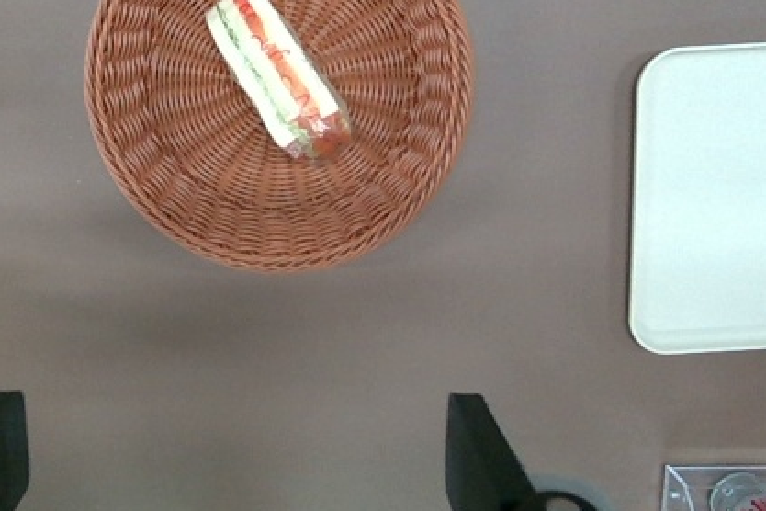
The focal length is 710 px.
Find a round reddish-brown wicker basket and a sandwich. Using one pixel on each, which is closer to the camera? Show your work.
Round reddish-brown wicker basket: pixel (144, 147), depth ≈ 57.7 cm
Sandwich: pixel (276, 70), depth ≈ 48.8 cm
Comparison: 48.8 < 57.7
Answer: sandwich
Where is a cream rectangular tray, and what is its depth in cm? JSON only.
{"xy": [757, 193], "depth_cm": 59.8}
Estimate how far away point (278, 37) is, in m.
0.501
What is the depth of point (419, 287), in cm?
62.2
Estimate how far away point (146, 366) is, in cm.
64.2
